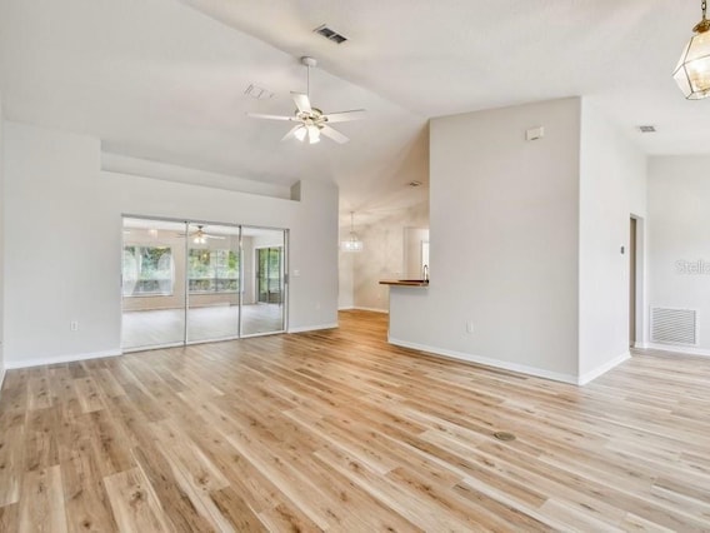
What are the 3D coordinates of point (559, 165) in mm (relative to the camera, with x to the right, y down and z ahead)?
(2358, -1163, 4369)

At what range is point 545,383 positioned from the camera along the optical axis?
4.25m

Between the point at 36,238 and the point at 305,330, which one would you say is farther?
the point at 305,330

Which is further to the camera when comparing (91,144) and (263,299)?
(263,299)

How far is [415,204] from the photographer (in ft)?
32.6

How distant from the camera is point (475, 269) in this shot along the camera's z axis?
16.7ft

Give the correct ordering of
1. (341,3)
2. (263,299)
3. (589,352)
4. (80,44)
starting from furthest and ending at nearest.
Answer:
1. (263,299)
2. (589,352)
3. (80,44)
4. (341,3)

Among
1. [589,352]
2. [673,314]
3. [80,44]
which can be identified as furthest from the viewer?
[673,314]

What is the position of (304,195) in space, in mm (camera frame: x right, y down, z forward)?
(-1028, -1428, 7576)

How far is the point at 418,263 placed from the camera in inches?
416

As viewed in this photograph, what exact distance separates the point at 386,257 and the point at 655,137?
22.0ft

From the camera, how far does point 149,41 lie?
11.9 feet

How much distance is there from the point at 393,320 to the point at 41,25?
5.41 m

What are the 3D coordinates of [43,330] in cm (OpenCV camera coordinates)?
(-406, 84, 482)

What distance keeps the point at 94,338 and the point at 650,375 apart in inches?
285

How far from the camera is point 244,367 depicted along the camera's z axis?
4828 millimetres

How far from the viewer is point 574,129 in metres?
4.27

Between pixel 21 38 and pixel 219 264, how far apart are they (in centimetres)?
413

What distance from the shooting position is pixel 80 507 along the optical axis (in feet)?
6.60

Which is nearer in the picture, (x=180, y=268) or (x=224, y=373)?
(x=224, y=373)

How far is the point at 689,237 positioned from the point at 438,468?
6019mm

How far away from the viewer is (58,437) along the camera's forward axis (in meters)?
2.84

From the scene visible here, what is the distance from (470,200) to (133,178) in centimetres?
486
